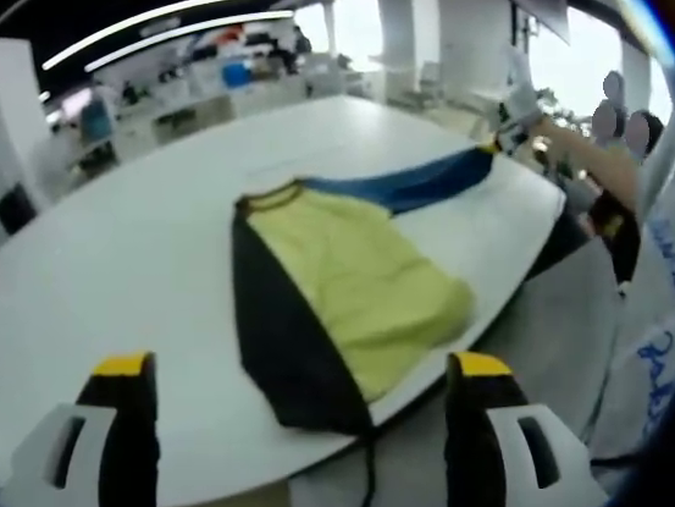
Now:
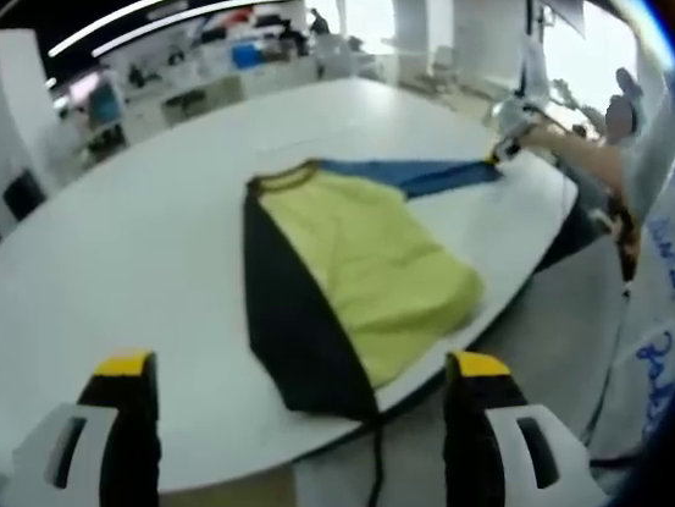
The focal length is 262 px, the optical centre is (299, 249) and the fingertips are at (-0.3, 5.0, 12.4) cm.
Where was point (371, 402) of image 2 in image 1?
[365, 416]
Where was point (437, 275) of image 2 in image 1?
[425, 289]
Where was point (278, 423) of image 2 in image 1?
[273, 438]
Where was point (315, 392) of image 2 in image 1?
[308, 407]
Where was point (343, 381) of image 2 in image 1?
[336, 396]
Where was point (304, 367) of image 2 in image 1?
[296, 382]
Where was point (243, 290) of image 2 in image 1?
[233, 307]
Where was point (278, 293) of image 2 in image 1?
[268, 310]
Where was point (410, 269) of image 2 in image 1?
[398, 284]
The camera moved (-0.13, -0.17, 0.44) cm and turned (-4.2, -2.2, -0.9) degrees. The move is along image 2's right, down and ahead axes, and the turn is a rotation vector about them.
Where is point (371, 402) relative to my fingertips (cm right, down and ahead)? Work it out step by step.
In image 1: (365, 416)
Lens distortion: too large to triangulate
Depth ≈ 22.3 cm
Right of the camera ≈ 7.2 cm
Down from the camera ≈ 15.4 cm
Offset = (right, down, depth) - fingertips = (7.2, 15.4, 22.3) - (-0.3, 5.0, 12.4) = (7.5, 10.4, 9.9) cm
Would the fingertips close on that exact spot? no
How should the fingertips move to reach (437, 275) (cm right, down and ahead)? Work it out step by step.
In image 1: (425, 289)
Lens distortion: too large to triangulate
Depth ≈ 30.2 cm
Right of the camera ≈ 17.7 cm
Down from the camera ≈ 3.3 cm
Offset = (right, down, depth) - fingertips = (17.7, 3.3, 30.2) - (-0.3, 5.0, 12.4) = (18.0, -1.7, 17.8) cm
Would the fingertips close on that exact spot? no
